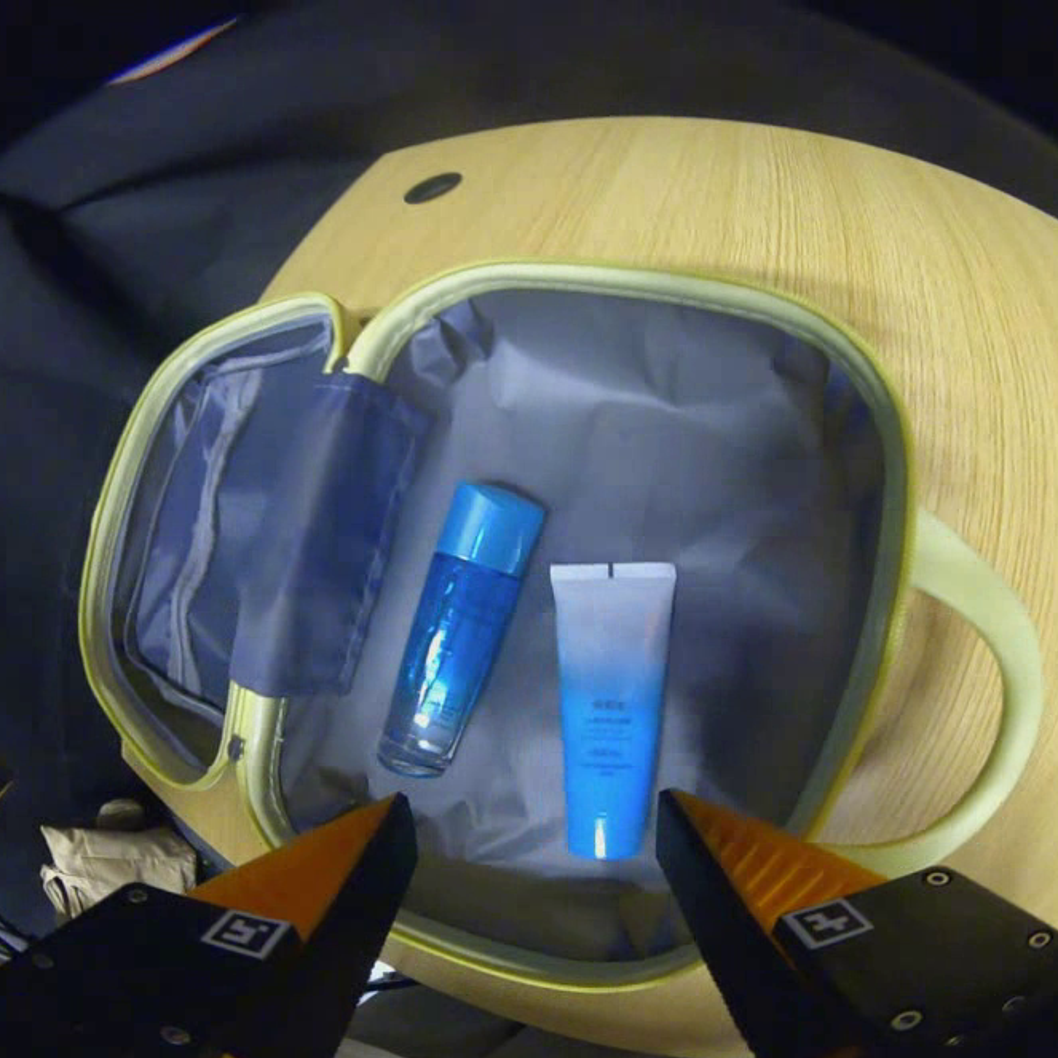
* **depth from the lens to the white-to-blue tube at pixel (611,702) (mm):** 191
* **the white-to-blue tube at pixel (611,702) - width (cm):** 4.0
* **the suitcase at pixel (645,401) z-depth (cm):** 21.4
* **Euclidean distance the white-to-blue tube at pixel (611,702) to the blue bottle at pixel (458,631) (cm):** 7.2
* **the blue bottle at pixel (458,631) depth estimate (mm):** 215
